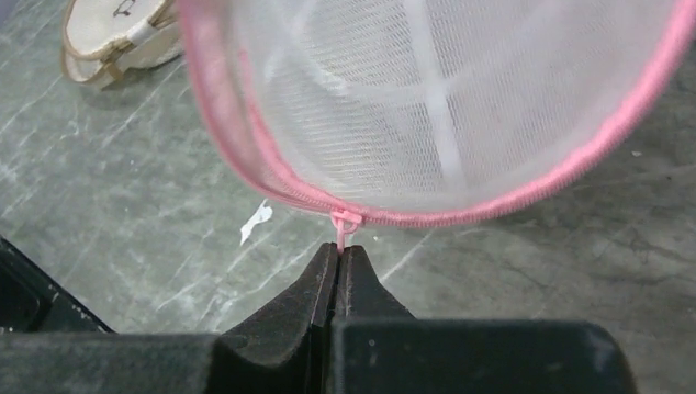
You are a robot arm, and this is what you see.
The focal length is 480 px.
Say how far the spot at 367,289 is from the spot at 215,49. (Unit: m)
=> approx 0.082 m
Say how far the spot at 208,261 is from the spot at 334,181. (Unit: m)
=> approx 0.238 m
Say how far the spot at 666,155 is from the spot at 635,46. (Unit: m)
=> approx 0.174 m
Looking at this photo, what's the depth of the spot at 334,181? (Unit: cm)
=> 13.8 cm, roughly.
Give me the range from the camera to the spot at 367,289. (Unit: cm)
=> 10.2 cm from the camera.
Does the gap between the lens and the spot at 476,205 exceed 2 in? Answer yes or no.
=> yes
